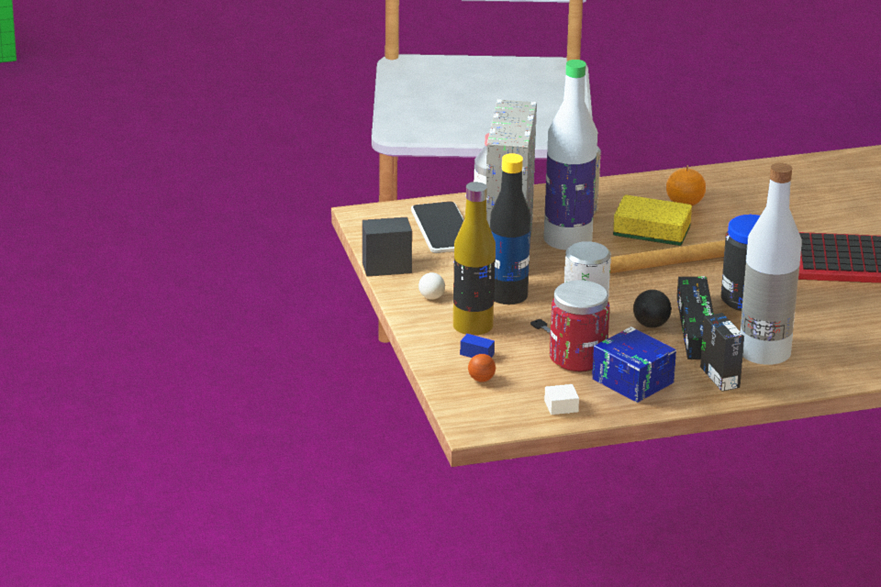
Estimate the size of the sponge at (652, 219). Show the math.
True size ≈ 11.8 cm
Edges: (614, 214), (689, 225)
Size in the image = √((689 - 614)² + (225 - 214)²) = 76 px
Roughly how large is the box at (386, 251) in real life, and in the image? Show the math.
True size ≈ 8.5 cm
Edges: (384, 219), (388, 274)
Size in the image = √((388 - 384)² + (274 - 219)²) = 55 px
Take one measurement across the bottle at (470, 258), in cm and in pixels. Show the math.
True size ≈ 5.8 cm
Edges: (455, 258), (495, 259)
Size in the image = √((495 - 455)² + (259 - 258)²) = 40 px
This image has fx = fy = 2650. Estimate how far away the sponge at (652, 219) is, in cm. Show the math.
Depth = focal length × true size / size in the image = 2650 × 11.8 / 76 = 411.4 cm
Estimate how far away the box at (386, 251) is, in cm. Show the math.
Depth = focal length × true size / size in the image = 2650 × 8.5 / 55 = 409.5 cm
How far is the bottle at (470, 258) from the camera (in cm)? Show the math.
Depth = focal length × true size / size in the image = 2650 × 5.8 / 40 = 384.2 cm
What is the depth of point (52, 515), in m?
4.889
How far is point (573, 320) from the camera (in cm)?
375.7
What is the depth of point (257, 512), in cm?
490.7
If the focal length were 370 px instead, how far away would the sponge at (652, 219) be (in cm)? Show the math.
Depth = focal length × true size / size in the image = 370 × 11.8 / 76 = 57.4 cm
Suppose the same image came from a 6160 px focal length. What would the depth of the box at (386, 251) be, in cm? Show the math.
Depth = focal length × true size / size in the image = 6160 × 8.5 / 55 = 952.0 cm
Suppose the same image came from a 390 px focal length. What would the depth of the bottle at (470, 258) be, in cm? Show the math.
Depth = focal length × true size / size in the image = 390 × 5.8 / 40 = 56.5 cm
